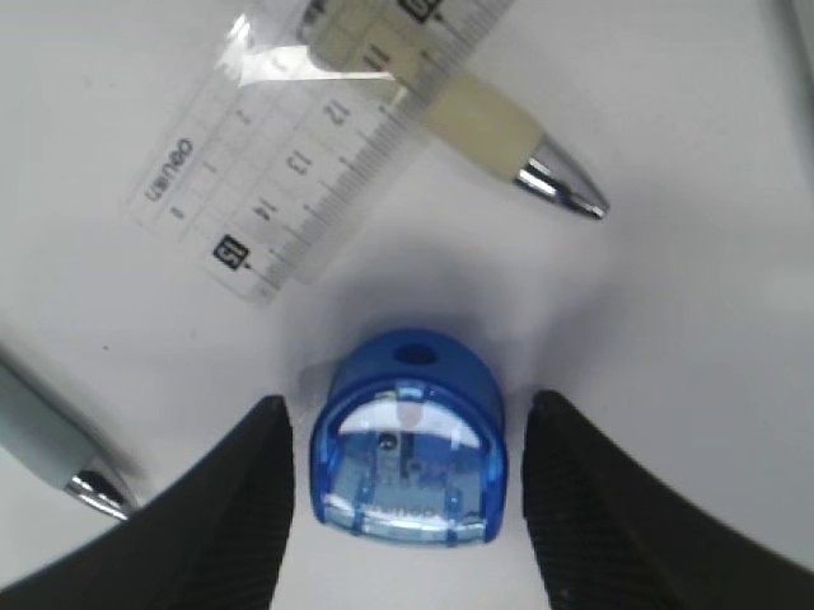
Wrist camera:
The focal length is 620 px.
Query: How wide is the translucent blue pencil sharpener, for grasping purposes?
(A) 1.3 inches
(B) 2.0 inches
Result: A
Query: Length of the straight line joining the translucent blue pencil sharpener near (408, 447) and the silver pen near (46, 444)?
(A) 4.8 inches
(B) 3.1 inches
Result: B
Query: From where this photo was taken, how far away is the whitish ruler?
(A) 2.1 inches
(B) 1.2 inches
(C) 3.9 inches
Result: C
